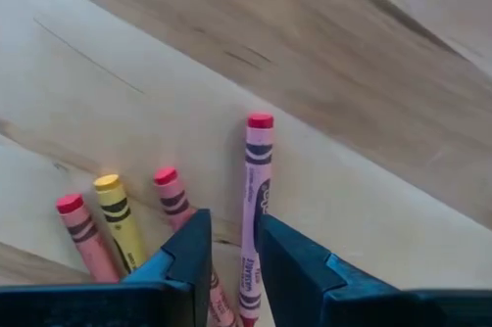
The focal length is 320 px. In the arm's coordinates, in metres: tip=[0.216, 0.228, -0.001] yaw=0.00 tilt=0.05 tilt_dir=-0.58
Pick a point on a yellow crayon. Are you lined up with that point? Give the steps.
Yellow crayon: pixel (116, 214)
Going straight down, the gripper lands at: (239, 212)
Offset right in the picture ~ -0.042 m
Offset up in the picture ~ 0.005 m
Picture right, in the arm's axes = (cos(yaw), sin(yaw)) = (cos(0.00), sin(0.00)) = (1.000, 0.000)
Picture up, in the arm's axes = (-sin(yaw), cos(yaw)) = (0.000, 1.000)
Move = offset right * picture right + offset up * picture up = -0.042 * (1.000, 0.000) + 0.005 * (0.000, 1.000) = (-0.042, 0.005) m
New position = tip + move = (0.216, 0.228) + (-0.042, 0.005) = (0.174, 0.233) m
Length of the move = sqrt((-0.042)**2 + 0.005**2) = 0.042 m
Lined up (within 0.02 m)? 0.042 >= 0.02, so no
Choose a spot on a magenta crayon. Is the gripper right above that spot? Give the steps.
Magenta crayon: pixel (255, 180)
Going straight down, the gripper lands at: (239, 212)
Offset right in the picture ~ 0.004 m
Offset up in the picture ~ 0.015 m
Picture right, in the arm's axes = (cos(yaw), sin(yaw)) = (cos(0.00), sin(0.00)) = (1.000, 0.000)
Picture up, in the arm's axes = (-sin(yaw), cos(yaw)) = (0.000, 1.000)
Move = offset right * picture right + offset up * picture up = 0.004 * (1.000, 0.000) + 0.015 * (0.000, 1.000) = (0.004, 0.015) m
New position = tip + move = (0.216, 0.228) + (0.004, 0.015) = (0.220, 0.243) m
Length of the move = sqrt(0.004**2 + 0.015**2) = 0.016 m
Lined up (within 0.02 m)? 0.016 < 0.02, so yes
